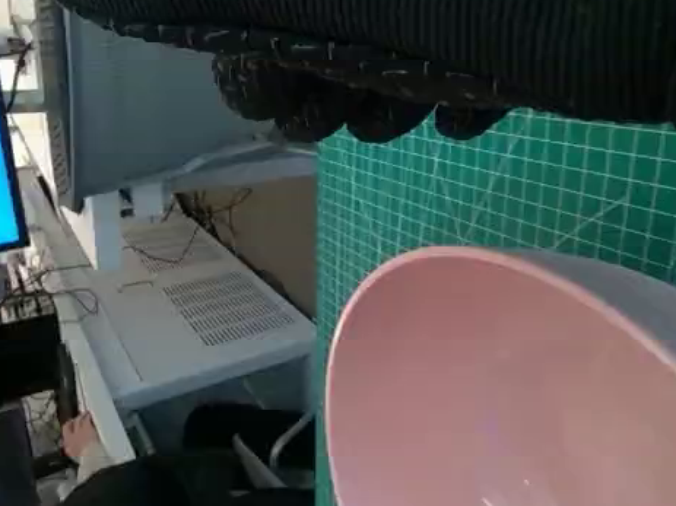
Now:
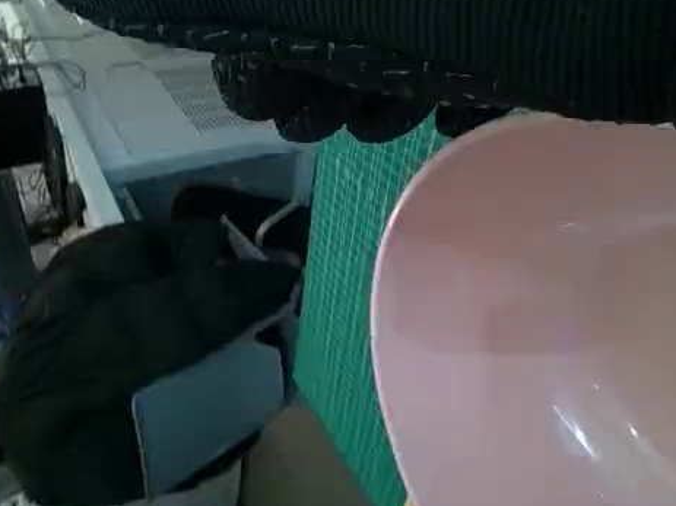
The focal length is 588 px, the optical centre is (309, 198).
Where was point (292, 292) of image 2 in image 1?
out of view
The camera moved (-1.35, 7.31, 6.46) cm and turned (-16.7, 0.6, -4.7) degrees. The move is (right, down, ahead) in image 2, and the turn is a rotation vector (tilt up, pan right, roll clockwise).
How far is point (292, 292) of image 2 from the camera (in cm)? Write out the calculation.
Match in image 1: out of view, so can't triangulate
Estimated depth ≈ 101.8 cm
